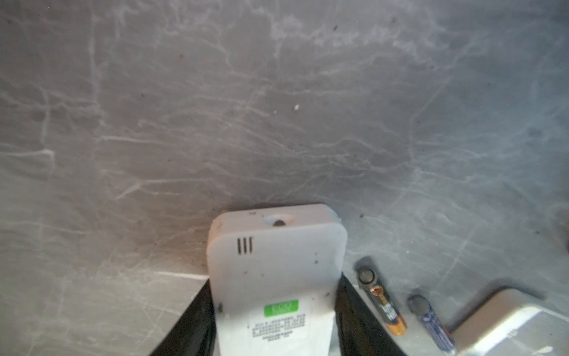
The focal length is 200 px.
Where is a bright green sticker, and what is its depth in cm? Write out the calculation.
Location: (287, 307)
Opposite edges: (264, 312), (298, 305)
Span in pixels = √((298 − 264)² + (312 − 305)²) = 35 px
Real span ≈ 1.5 cm
Distance = focal length × real span ÷ span in pixels = 200 × 1.5 ÷ 35 = 8.6 cm
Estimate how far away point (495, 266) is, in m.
0.106
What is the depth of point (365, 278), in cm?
10.2
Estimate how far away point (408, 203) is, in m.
0.091
